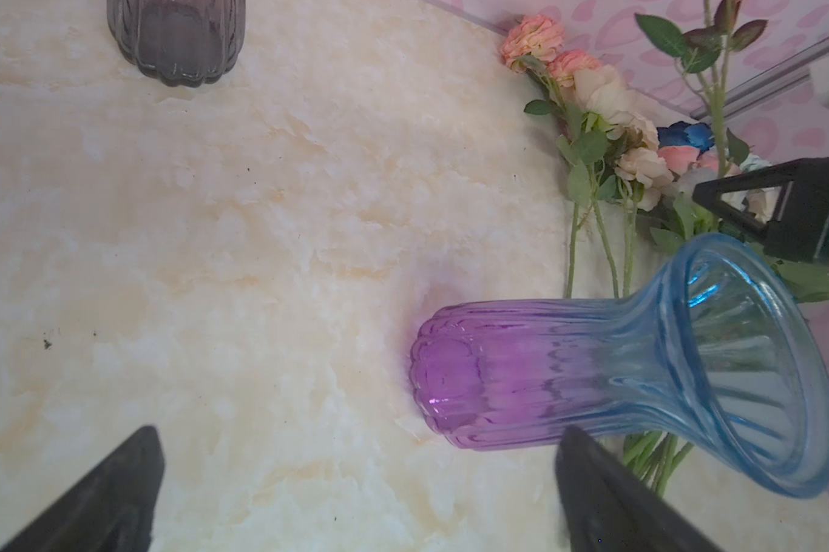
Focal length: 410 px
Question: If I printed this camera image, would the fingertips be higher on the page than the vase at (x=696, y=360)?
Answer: no

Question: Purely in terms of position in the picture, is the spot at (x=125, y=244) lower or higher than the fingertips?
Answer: higher

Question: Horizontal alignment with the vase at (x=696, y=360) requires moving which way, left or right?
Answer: right

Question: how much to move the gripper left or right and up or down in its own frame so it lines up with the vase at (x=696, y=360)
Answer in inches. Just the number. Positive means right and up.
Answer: (5.1, -1.1)

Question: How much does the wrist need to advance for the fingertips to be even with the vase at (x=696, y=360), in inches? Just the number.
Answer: 2.1

